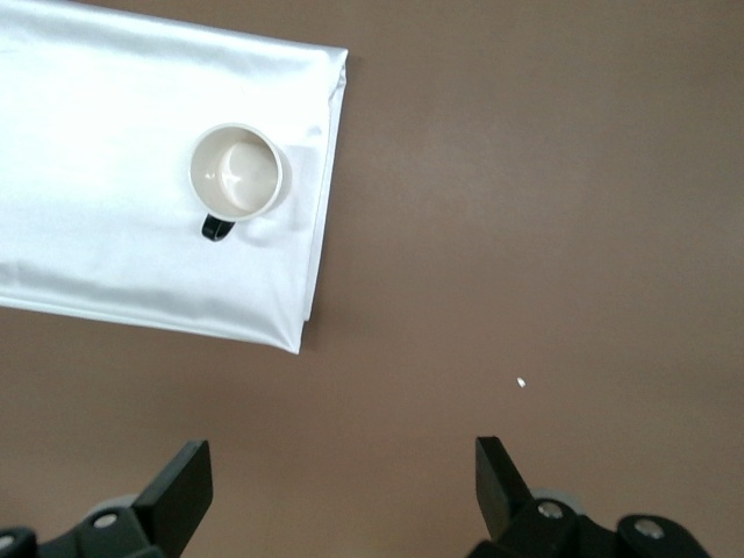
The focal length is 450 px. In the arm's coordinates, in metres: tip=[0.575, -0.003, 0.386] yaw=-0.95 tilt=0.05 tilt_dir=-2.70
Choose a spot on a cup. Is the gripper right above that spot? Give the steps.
Cup: at (236, 173)
Spot straight below the gripper: (365, 278)
Gap right in the picture ≈ -0.147 m
Gap up in the picture ≈ 0.125 m
Picture right, in the arm's axes = (cos(yaw), sin(yaw)) = (cos(-0.95), sin(-0.95)) = (0.582, -0.813)
Picture up, in the arm's axes = (-sin(yaw), cos(yaw)) = (0.813, 0.582)
Move = gap right * picture right + gap up * picture up = -0.147 * (0.582, -0.813) + 0.125 * (0.813, 0.582) = (0.016, 0.192) m
New position = tip + move = (0.575, -0.003) + (0.016, 0.192) = (0.591, 0.189) m
Length of the move = sqrt(0.016^2 + 0.192^2) = 0.193 m
Lined up (within 0.02 m)? 0.193 >= 0.02, so no
